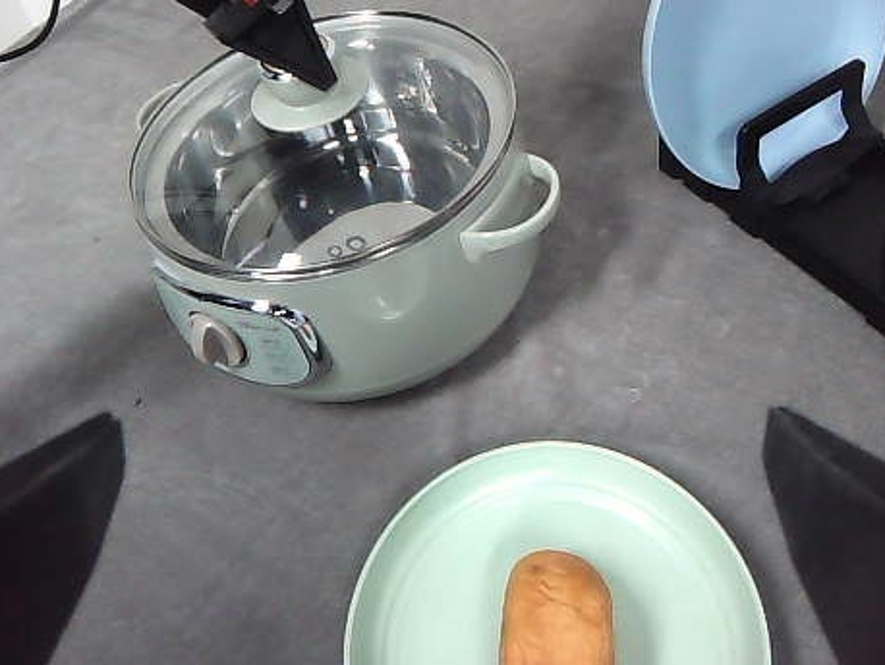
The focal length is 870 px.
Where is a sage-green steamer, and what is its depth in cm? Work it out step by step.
Location: (391, 319)
Opposite edges: (155, 283), (516, 145)
Span in pixels = √((516 - 155)² + (283 - 145)²) = 386 px
Actual span ≈ 22.2 cm
Depth = focal length × actual span / span in pixels = 870 × 22.2 / 386 = 50.0 cm
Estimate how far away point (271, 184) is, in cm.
62.4
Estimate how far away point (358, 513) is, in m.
0.50
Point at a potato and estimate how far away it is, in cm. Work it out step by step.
Location: (557, 619)
Opposite edges: (503, 622), (611, 622)
Span in pixels = 611 - 503 = 108 px
Actual span ≈ 5.0 cm
Depth = focal length × actual span / span in pixels = 870 × 5.0 / 108 = 40.3 cm
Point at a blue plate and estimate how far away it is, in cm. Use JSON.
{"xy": [766, 0], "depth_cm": 58.2}
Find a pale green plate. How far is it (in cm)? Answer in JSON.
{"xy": [428, 582], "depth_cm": 46.0}
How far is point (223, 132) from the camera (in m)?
0.59
